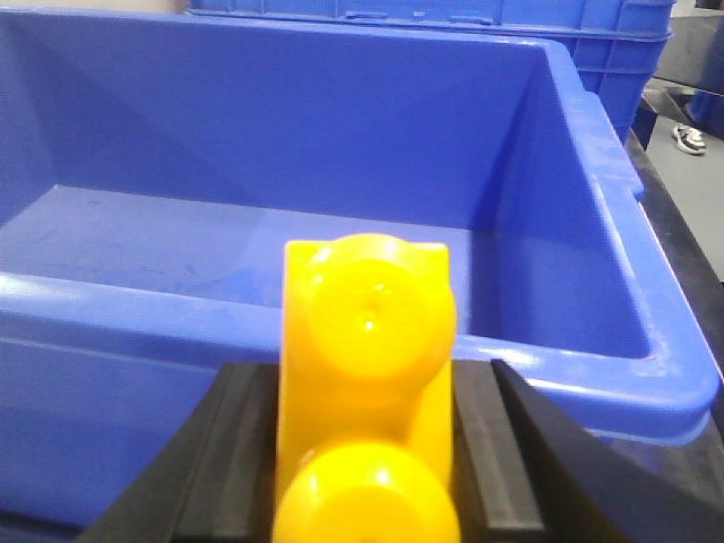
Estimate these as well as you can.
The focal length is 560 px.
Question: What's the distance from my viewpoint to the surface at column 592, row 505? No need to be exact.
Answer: 7 centimeters.

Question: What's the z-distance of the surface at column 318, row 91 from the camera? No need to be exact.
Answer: 46 centimeters.

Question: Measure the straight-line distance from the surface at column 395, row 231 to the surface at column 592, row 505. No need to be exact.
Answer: 44 centimeters.

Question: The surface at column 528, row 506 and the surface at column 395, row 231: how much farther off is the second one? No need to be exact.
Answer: 43 centimeters.

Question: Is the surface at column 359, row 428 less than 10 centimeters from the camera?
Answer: Yes.

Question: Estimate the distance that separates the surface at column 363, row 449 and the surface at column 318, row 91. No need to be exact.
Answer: 42 centimeters.

